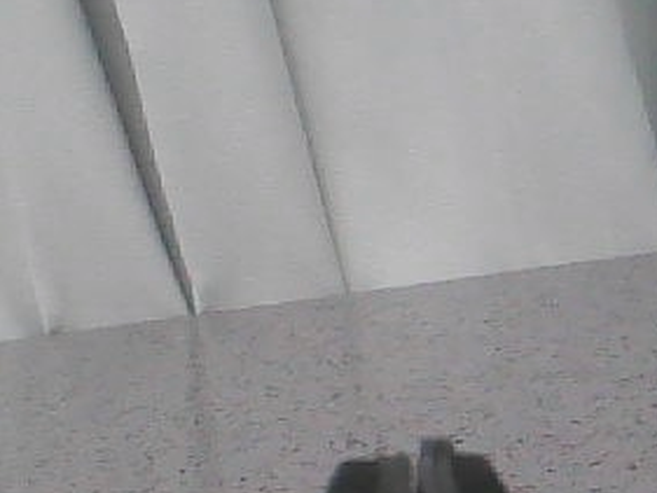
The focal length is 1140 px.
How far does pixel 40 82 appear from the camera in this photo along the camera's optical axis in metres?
0.633

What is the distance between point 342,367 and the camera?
53.1cm

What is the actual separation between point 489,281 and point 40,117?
0.260 metres

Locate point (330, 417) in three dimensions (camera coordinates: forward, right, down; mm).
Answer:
(475, 1, 71)

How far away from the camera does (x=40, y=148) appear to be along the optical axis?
25.38 inches

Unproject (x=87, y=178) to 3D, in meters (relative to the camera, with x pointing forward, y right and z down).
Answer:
(0.647, -0.132, -0.037)

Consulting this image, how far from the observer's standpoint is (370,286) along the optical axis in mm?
658

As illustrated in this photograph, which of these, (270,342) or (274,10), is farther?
(274,10)

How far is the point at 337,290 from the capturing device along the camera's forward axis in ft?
2.158

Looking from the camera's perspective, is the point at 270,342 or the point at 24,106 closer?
the point at 270,342

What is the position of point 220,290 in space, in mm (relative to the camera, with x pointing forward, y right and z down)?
(661, -61, 25)

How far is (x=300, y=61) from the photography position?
25.14 inches

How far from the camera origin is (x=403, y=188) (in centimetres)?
64.4

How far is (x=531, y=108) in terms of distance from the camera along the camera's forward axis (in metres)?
0.613

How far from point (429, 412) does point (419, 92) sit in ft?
0.742

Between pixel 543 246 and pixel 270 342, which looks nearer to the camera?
pixel 270 342

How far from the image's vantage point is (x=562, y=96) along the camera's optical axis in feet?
2.000

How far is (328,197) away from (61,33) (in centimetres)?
16.7

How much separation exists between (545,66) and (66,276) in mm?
295

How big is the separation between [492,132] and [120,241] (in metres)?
0.218

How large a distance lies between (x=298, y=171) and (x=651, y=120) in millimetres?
197
